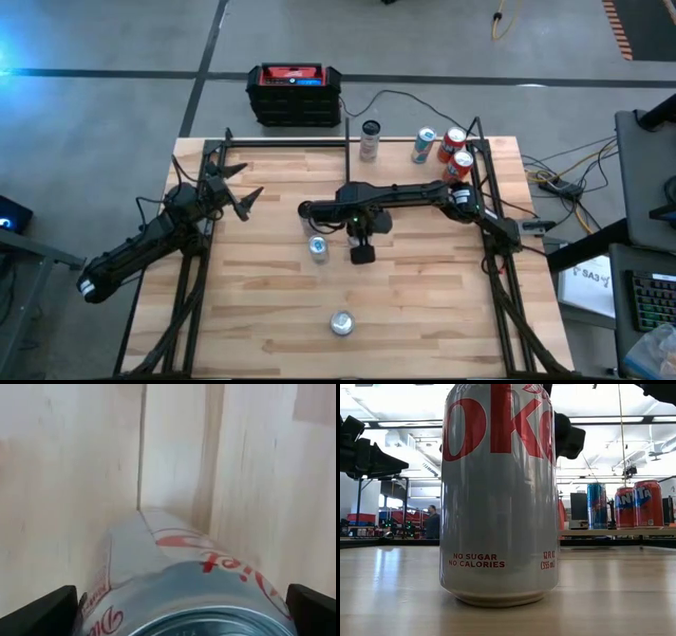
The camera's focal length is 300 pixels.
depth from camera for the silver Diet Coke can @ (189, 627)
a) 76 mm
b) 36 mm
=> a)
